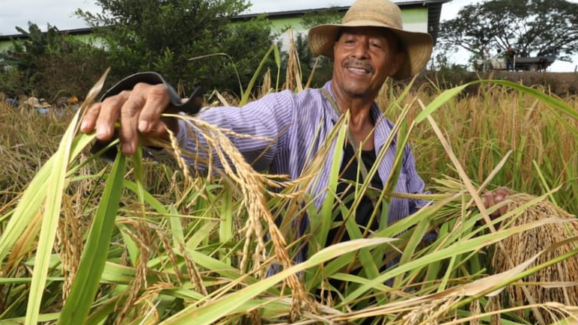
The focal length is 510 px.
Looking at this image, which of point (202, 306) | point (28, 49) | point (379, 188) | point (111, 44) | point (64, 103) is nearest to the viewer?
point (202, 306)

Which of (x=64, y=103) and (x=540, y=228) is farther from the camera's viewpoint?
(x=64, y=103)

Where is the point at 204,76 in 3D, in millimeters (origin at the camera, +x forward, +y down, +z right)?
(9516, -1655, -1610)

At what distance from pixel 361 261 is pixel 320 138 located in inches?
29.5

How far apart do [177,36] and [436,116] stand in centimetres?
777

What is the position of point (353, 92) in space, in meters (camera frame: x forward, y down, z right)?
(1.78, -0.25, 0.23)

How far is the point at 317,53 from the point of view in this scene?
2132mm

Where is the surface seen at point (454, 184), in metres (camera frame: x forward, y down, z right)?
(1.27, 0.05, 0.41)

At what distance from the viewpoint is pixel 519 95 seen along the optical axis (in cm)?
307

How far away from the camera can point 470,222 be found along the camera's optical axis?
0.91 m

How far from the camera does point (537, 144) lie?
6.86 ft

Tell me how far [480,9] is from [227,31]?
1430 inches

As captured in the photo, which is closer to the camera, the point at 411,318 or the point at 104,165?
the point at 411,318

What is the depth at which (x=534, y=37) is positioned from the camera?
1611 inches

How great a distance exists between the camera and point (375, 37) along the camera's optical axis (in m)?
1.84

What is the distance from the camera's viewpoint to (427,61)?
201cm

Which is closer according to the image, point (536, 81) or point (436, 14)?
point (536, 81)

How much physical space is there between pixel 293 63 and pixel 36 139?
187 cm

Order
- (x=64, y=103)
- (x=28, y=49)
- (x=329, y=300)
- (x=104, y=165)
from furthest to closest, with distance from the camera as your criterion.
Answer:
(x=28, y=49), (x=64, y=103), (x=104, y=165), (x=329, y=300)

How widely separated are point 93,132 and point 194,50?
29.5 ft

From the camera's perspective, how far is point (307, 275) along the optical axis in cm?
82

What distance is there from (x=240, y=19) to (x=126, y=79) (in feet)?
41.0

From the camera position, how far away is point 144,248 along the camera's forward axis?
0.59m
